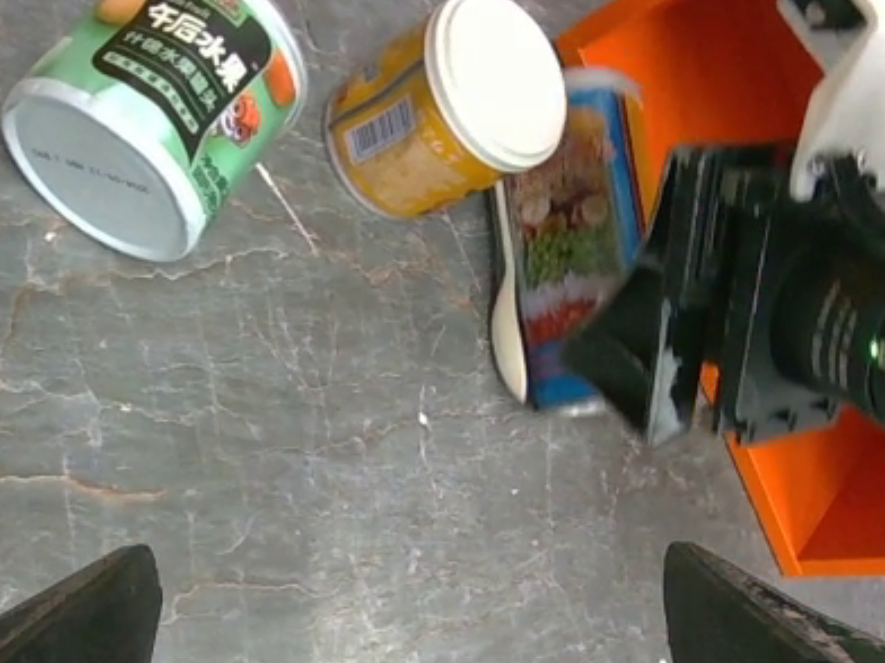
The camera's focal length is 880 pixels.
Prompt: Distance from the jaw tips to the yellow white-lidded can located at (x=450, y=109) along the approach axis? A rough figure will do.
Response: 21cm

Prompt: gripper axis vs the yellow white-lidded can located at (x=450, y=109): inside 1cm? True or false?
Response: false

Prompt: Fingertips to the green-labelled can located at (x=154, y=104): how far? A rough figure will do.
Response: 16cm

